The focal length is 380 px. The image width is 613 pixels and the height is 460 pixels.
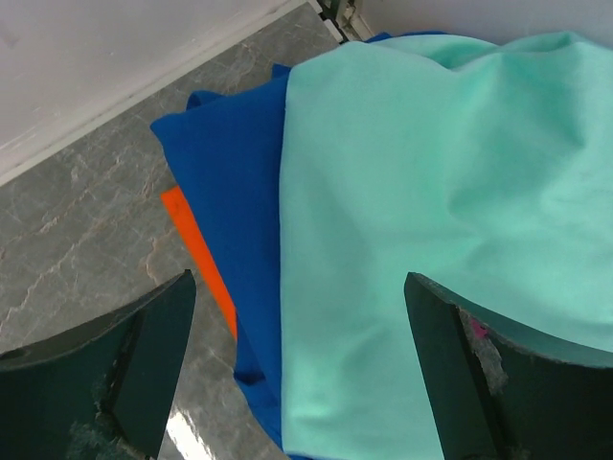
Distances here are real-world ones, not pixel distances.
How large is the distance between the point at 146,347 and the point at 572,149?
20.4 centimetres

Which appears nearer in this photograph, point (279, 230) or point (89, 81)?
point (279, 230)

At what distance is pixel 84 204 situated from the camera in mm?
265

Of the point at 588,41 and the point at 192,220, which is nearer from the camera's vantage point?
the point at 588,41

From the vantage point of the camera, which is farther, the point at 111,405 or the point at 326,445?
the point at 326,445

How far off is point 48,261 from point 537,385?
0.294m

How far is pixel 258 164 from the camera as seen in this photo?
21.6 centimetres

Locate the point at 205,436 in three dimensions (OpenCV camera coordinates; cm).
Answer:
(-6.7, 14.0, 25.3)

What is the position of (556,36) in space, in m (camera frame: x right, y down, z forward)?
(0.126, -0.097, 0.185)

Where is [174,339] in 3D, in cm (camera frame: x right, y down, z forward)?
(-4.4, 3.7, 12.6)

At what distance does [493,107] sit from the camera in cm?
19.3

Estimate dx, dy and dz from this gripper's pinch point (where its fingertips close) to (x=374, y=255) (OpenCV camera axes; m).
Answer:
(0.038, -0.008, 0.047)

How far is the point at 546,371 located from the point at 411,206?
140 millimetres

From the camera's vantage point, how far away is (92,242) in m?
0.262

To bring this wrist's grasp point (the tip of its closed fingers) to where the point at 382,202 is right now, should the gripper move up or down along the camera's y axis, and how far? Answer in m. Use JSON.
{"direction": "up", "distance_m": 0.036}

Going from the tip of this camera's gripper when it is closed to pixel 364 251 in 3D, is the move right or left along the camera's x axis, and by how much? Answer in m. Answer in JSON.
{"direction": "right", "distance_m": 0.033}

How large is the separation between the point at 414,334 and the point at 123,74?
257 mm

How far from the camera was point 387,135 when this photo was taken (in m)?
0.198

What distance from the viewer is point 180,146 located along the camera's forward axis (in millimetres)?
213

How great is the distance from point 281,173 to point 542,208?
139 mm

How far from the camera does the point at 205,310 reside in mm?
261

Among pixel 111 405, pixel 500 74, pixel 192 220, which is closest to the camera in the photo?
pixel 111 405

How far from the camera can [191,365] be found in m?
0.257

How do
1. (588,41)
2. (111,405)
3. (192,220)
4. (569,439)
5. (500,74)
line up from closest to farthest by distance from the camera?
1. (569,439)
2. (111,405)
3. (588,41)
4. (500,74)
5. (192,220)

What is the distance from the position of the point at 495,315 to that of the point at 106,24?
0.253 m

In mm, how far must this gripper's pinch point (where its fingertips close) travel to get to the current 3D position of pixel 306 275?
45

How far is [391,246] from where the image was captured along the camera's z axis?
0.198m
